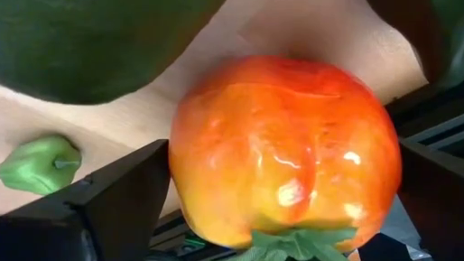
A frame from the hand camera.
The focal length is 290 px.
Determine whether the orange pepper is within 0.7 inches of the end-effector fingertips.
no

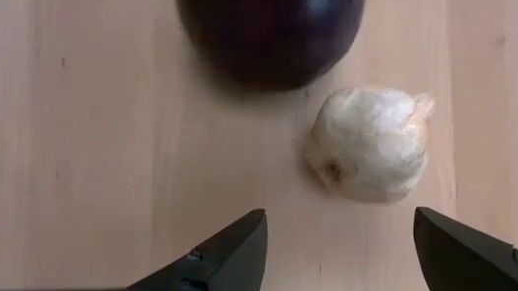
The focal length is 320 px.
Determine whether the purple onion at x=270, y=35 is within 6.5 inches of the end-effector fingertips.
yes

